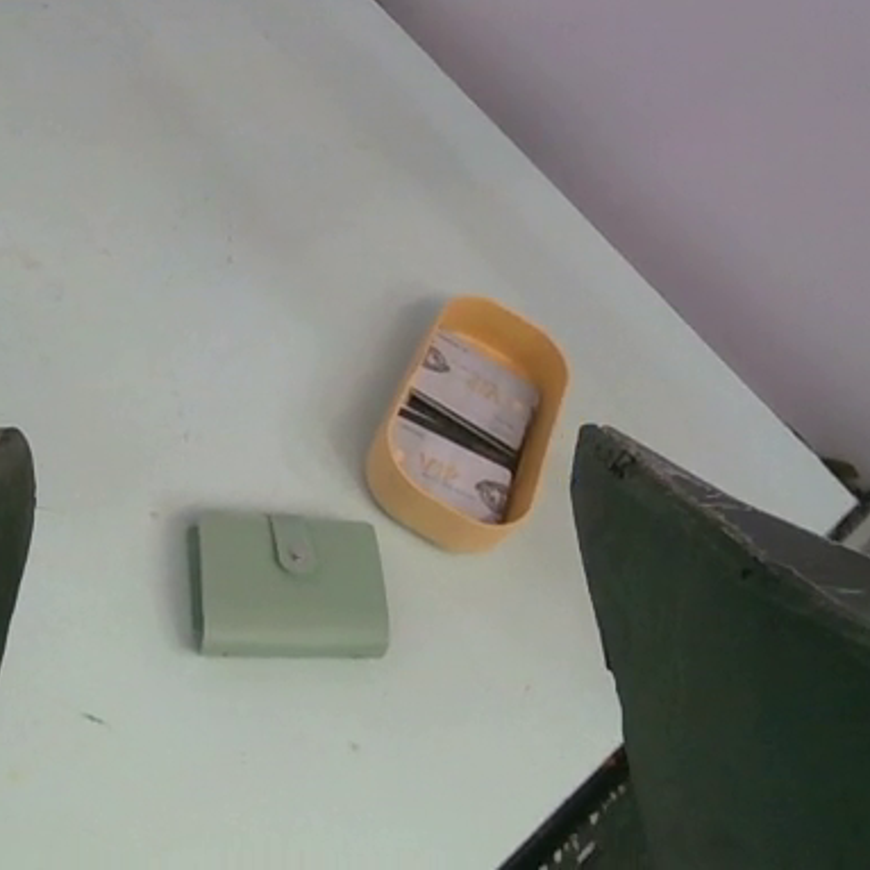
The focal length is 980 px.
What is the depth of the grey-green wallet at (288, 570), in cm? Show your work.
Real span ≈ 7.3 cm
Endpoints: (288, 516), (288, 655)
Apparent span = 655 - 516 = 139 px
Distance from the camera = focal length × real span / apparent span = 980 × 7.3 / 139 = 51.5 cm
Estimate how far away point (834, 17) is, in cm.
75.3
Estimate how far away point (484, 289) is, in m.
0.77
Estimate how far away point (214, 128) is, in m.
0.77
